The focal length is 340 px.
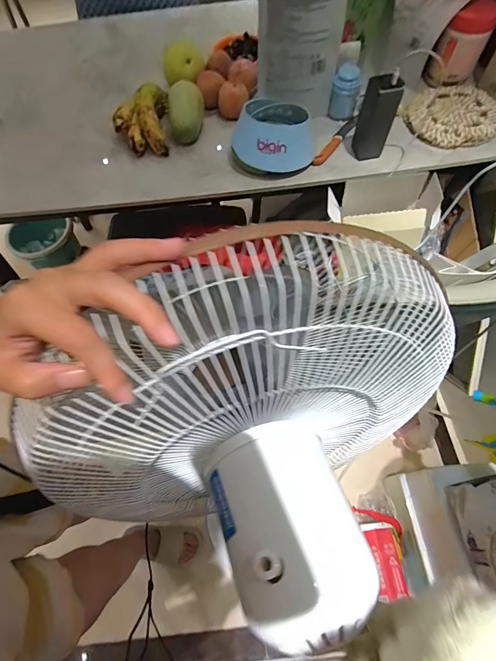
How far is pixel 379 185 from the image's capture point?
676 millimetres

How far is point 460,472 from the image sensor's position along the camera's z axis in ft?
2.803

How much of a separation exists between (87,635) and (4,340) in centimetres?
122.3

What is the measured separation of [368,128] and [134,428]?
28.82 inches

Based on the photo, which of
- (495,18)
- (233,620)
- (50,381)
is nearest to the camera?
(50,381)

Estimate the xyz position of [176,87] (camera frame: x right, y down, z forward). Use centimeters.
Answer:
(-15.8, -51.9, 76.0)

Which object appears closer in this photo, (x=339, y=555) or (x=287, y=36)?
(x=339, y=555)

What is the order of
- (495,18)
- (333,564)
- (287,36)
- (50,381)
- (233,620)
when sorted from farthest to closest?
(233,620) > (495,18) > (287,36) > (333,564) > (50,381)

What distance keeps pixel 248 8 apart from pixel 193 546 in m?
1.652

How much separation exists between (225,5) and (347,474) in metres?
1.569

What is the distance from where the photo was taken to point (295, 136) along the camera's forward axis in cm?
67.1

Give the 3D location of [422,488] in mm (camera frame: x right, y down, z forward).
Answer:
(467, 432, 894)

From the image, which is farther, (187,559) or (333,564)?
(187,559)

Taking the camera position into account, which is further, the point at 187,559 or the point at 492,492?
the point at 187,559

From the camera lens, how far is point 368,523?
0.993m

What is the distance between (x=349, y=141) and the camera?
2.513 ft

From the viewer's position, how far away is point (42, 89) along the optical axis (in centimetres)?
104.4

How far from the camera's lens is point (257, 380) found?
0.230 meters

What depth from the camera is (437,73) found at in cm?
81.5

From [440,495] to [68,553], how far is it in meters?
0.874

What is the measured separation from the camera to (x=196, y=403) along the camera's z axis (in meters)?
0.223

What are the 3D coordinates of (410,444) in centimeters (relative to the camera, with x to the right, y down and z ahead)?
(56.2, 40.8, 117.1)

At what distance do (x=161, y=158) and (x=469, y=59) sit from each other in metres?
0.700
